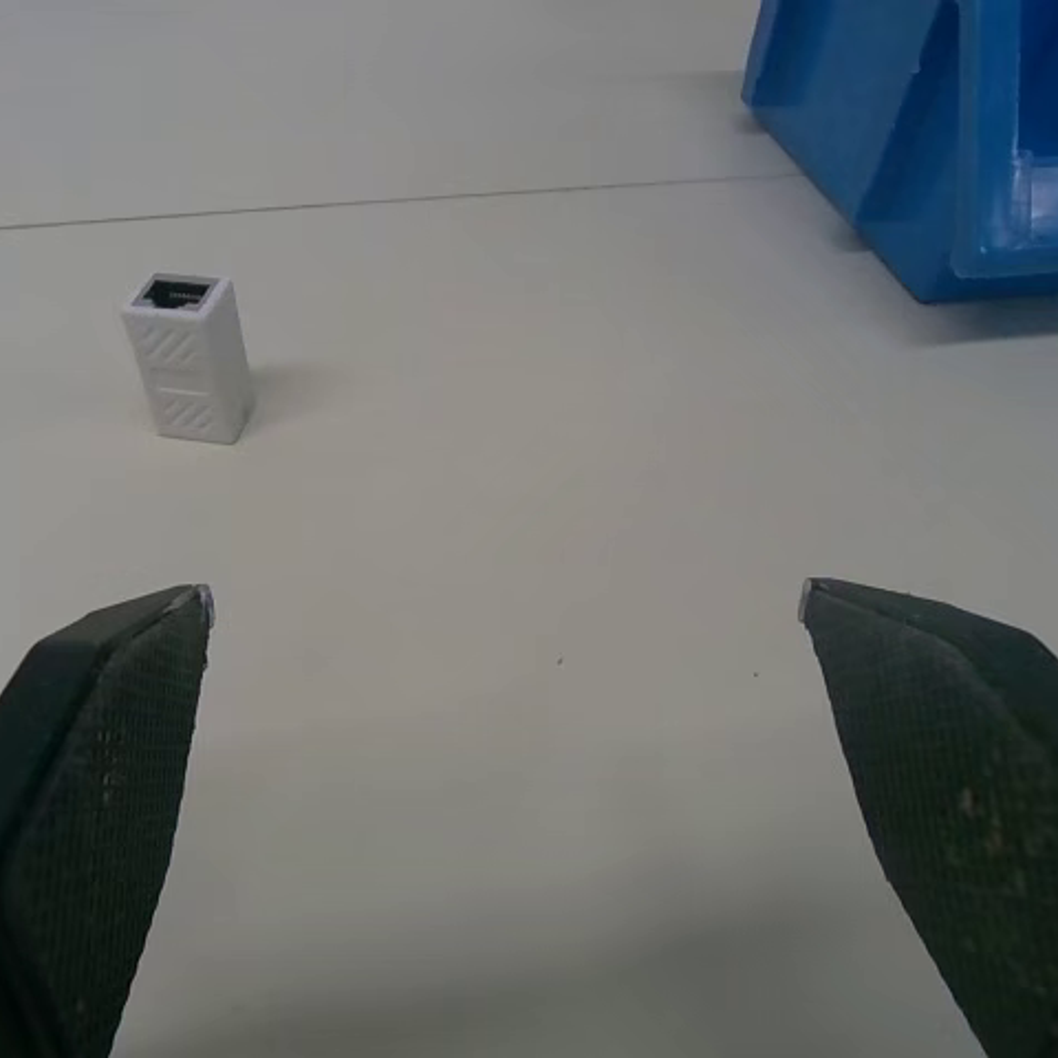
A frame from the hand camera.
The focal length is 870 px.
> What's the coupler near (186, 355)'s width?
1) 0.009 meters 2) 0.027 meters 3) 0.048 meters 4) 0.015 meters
2)
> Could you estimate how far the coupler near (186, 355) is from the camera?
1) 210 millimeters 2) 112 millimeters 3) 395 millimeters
1)
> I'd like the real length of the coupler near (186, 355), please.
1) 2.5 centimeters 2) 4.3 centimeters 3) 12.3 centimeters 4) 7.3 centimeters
2)
